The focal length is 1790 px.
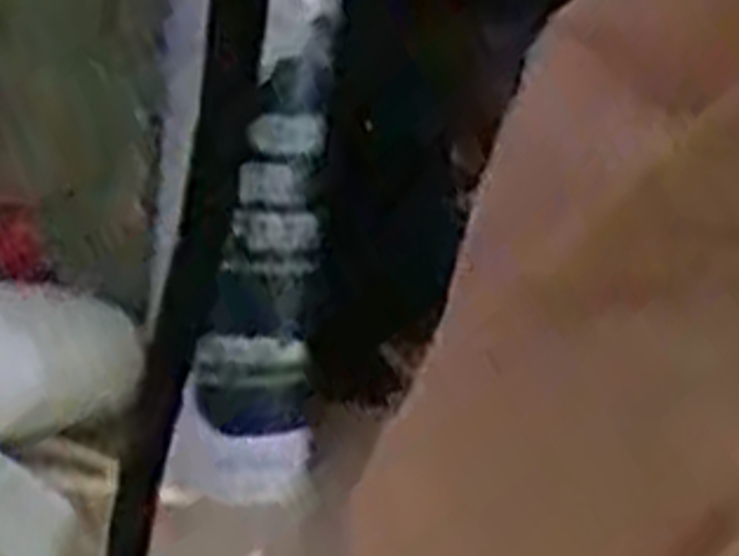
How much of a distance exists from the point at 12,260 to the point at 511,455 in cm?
64.0

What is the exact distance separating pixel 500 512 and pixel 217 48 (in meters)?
0.45

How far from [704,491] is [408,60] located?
530mm

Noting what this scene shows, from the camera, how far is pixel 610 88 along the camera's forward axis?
19.7cm

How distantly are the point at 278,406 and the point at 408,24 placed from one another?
154mm

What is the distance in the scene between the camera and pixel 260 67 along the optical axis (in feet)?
2.06

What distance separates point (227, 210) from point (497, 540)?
1.543ft

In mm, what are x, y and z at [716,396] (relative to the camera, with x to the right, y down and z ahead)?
(35, 12, 177)

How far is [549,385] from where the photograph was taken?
175 millimetres

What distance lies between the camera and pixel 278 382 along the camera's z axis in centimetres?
67.5

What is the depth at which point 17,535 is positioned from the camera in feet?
1.92

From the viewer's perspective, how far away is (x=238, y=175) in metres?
0.63

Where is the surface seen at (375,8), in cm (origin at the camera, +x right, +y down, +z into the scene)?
(0.3, -10.0, 67.6)

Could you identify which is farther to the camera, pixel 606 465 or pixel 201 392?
pixel 201 392

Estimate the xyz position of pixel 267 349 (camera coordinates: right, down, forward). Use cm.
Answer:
(-3.8, 2.7, 66.8)

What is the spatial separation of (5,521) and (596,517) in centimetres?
44.0

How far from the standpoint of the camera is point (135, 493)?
0.64 metres

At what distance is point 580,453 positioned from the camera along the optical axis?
174 millimetres

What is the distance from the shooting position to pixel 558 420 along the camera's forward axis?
17.4 centimetres

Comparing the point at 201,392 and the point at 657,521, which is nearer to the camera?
the point at 657,521
